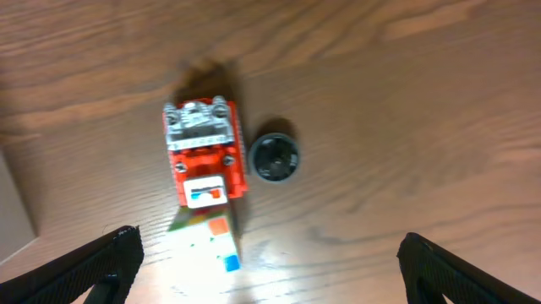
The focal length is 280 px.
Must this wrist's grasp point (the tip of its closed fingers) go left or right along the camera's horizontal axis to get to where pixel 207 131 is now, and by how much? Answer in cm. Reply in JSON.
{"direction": "left", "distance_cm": 5.1}

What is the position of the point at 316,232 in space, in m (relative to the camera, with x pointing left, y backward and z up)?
(-0.057, -0.321, -0.096)

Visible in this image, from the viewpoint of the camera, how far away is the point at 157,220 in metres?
0.299

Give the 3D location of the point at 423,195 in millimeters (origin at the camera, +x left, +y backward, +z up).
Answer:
(-187, -327, -54)

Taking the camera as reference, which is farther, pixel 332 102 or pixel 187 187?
pixel 332 102

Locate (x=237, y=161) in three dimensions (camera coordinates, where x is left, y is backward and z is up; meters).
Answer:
(0.028, -0.247, -0.010)

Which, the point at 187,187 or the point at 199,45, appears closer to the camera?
the point at 187,187

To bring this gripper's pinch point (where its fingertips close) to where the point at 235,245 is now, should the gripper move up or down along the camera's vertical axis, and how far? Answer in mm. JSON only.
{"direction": "down", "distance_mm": 54}

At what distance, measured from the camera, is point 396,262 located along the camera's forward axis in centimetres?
33.9

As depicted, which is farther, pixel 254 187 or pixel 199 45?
pixel 254 187

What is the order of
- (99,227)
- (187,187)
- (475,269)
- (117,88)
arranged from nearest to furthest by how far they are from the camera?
(475,269) → (187,187) → (117,88) → (99,227)

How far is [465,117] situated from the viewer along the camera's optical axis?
31.6 cm

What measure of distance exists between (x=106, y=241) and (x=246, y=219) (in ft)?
0.769

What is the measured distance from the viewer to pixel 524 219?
34.8cm

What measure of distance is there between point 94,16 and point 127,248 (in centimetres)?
26.2

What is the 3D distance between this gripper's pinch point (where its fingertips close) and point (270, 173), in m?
0.186

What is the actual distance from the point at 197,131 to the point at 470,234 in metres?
0.357

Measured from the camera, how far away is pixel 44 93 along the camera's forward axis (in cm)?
26.5

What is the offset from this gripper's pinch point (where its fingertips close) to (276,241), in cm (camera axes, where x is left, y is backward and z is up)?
(-1.0, -22.3, -7.0)

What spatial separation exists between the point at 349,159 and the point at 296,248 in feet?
0.399

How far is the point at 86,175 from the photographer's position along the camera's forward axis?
0.283 metres

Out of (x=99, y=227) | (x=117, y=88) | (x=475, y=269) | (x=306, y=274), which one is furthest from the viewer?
(x=306, y=274)

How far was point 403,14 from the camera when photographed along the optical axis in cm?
28.9

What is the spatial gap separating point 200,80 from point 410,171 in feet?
0.843

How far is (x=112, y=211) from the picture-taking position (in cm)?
29.2

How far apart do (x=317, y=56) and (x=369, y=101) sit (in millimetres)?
77

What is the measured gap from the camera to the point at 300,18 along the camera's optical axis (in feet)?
0.914
